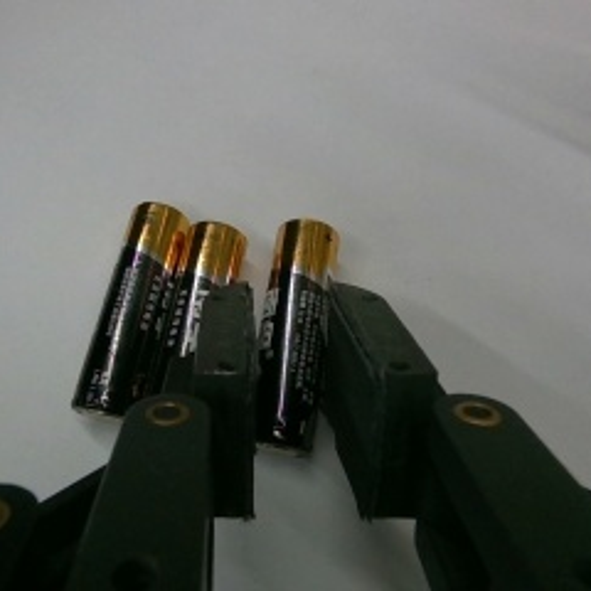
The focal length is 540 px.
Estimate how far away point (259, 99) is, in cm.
15.3
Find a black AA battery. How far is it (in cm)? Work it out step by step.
Pixel: (291, 336)
Edge pixels: (280, 449), (307, 220)
Size in pixels = sqrt((307 - 280)^2 + (449 - 220)^2) = 231 px
Actual size: about 4.2 cm
Depth = focal length * actual size / size in pixels = 540 * 4.2 / 231 = 9.8 cm
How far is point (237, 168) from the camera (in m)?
0.143
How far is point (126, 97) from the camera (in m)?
0.160
